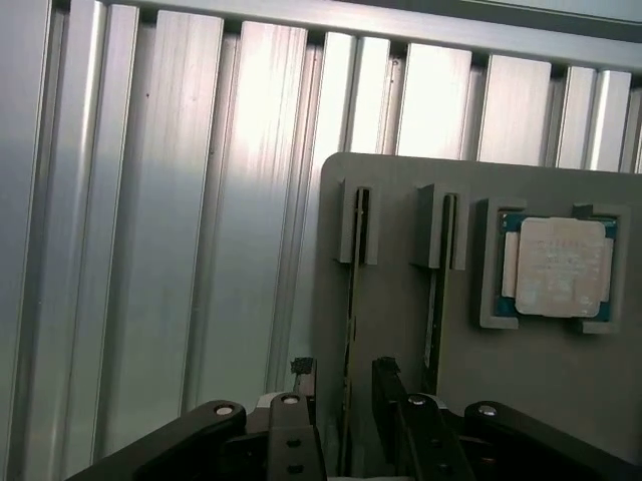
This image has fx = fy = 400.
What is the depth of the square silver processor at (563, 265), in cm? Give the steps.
Real span: about 4.3 cm
Edge pixels: (560, 316), (566, 218)
Span in pixels = sqrt((566 - 560)^2 + (316 - 218)^2) = 98 px
Distance = focal length * real span / span in pixels = 400 * 4.3 / 98 = 17.6 cm
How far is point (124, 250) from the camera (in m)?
0.186
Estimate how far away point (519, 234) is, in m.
0.171
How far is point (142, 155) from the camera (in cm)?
18.6
